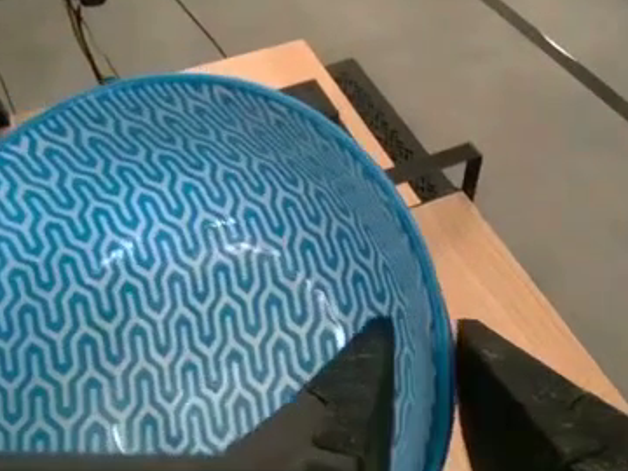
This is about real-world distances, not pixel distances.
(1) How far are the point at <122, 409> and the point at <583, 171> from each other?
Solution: Around 1.68 meters.
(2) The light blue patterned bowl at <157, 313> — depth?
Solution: Close to 0.15 meters.
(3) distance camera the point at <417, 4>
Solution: Its depth is about 2.21 meters.
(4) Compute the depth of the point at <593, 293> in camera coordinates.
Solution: 1.32 meters, roughly.
